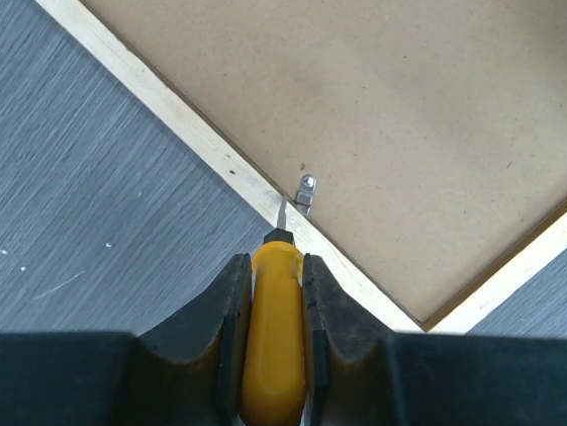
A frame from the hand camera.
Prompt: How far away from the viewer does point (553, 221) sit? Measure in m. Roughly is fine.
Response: 0.23

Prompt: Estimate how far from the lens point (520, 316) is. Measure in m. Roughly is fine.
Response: 0.25

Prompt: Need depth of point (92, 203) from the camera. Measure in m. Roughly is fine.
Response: 0.25

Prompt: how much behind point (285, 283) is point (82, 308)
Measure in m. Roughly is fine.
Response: 0.14

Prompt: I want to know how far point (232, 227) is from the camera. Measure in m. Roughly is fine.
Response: 0.25

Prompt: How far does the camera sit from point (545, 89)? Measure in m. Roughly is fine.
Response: 0.22

